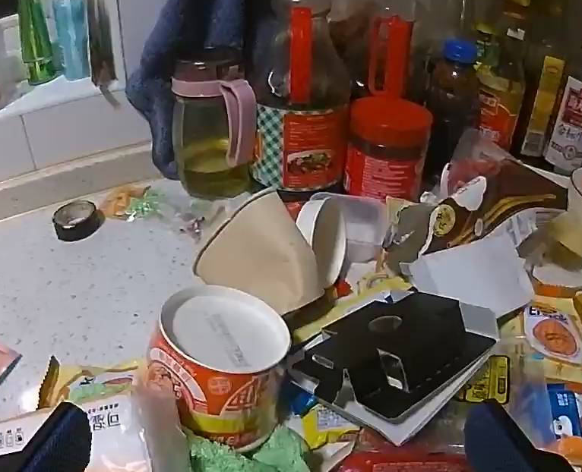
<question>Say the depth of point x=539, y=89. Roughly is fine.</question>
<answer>52 centimeters.</answer>
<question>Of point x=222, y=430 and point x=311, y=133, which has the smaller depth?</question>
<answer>Point x=222, y=430.</answer>
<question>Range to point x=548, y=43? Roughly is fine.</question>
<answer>50 centimeters.</answer>
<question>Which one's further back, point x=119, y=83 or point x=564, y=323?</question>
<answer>Point x=119, y=83.</answer>
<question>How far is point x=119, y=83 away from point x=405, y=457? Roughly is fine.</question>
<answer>46 centimeters.</answer>
